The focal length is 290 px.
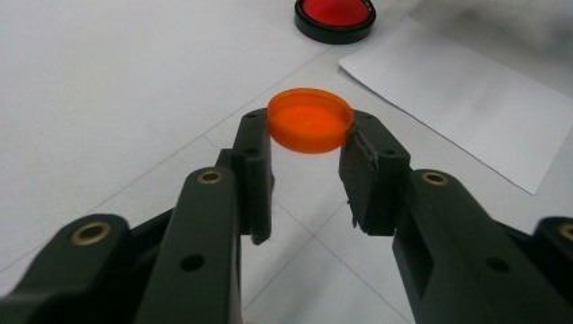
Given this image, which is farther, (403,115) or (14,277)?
(403,115)

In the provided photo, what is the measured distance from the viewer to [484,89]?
21.8 cm

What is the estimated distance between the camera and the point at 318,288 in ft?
0.45

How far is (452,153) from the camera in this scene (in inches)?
7.26

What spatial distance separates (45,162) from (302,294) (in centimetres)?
16.1

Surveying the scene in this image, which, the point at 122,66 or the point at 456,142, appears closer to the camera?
the point at 456,142

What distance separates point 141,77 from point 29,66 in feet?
0.27

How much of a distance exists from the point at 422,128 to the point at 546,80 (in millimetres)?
125

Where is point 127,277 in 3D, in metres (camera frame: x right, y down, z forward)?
(-0.033, 0.024, 0.061)

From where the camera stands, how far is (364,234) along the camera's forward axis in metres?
0.15

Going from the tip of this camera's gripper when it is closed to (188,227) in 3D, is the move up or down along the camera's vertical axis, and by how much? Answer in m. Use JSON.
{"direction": "down", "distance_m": 0.018}

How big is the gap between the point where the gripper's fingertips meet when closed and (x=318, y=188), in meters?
0.06

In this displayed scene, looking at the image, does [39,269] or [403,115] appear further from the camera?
[403,115]

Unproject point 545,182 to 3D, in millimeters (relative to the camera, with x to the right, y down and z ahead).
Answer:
(156, 12, 175)

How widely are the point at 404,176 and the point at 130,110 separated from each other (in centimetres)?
17.8

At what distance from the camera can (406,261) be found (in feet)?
0.25

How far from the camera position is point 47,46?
0.22m

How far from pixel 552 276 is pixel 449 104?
0.17 m

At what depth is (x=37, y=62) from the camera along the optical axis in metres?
0.21

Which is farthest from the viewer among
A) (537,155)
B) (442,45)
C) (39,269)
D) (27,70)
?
(442,45)

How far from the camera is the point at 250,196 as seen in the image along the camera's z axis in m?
0.09

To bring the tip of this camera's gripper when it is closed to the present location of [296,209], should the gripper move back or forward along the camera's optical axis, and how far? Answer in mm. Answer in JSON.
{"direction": "forward", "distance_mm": 51}

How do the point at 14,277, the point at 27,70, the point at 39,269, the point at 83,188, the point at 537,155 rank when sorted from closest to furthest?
the point at 39,269
the point at 14,277
the point at 83,188
the point at 537,155
the point at 27,70

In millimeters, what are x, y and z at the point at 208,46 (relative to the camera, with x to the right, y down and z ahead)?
(-62, -92, 231)

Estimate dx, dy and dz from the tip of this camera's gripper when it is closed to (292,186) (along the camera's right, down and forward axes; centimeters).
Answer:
(-0.1, 1.9, 5.9)

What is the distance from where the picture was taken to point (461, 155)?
0.18 m

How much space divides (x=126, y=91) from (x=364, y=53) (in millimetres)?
179
